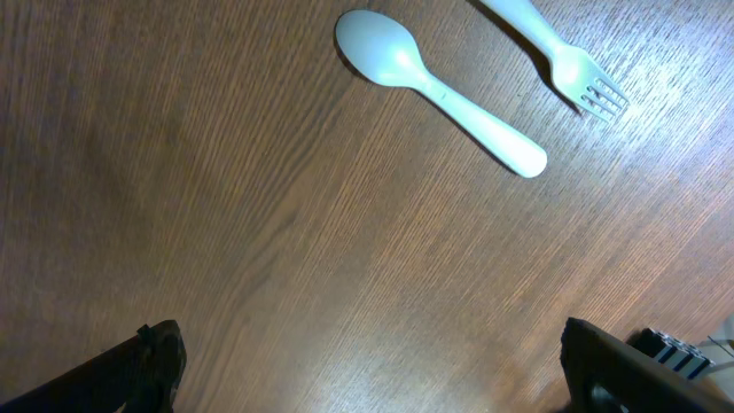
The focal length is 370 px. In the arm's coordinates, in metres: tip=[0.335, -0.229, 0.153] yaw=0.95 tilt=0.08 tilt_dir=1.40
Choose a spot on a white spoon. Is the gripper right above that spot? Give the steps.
White spoon: at (375, 41)
Where the gripper would land: (346, 164)
Offset right in the picture: about 0.016 m
Offset up in the picture: about 0.073 m
Picture right, in the arm's axes = (cos(yaw), sin(yaw)) = (cos(0.95), sin(0.95)) = (0.582, 0.813)
Picture up, in the arm's axes = (-sin(yaw), cos(yaw)) = (-0.813, 0.582)
Move = offset right * picture right + offset up * picture up = 0.016 * (0.582, 0.813) + 0.073 * (-0.813, 0.582) = (-0.050, 0.055) m
Target = tip + move = (0.335, -0.229) + (-0.050, 0.055) = (0.285, -0.174) m
Distance to move = sqrt((-0.050)^2 + 0.055^2) = 0.074 m
Lined up (within 0.02 m)? 0.074 >= 0.02, so no
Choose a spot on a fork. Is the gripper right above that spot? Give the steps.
Fork: at (579, 78)
Where the gripper would land: (346, 164)
Offset right in the picture: about 0.142 m
Offset up in the picture: about 0.054 m
Picture right, in the arm's axes = (cos(yaw), sin(yaw)) = (cos(0.95), sin(0.95)) = (0.582, 0.813)
Picture up, in the arm's axes = (-sin(yaw), cos(yaw)) = (-0.813, 0.582)
Move = offset right * picture right + offset up * picture up = 0.142 * (0.582, 0.813) + 0.054 * (-0.813, 0.582) = (0.039, 0.147) m
Target = tip + move = (0.335, -0.229) + (0.039, 0.147) = (0.374, -0.082) m
Distance to move = sqrt(0.039^2 + 0.147^2) = 0.152 m
Lined up (within 0.02 m)? 0.152 >= 0.02, so no
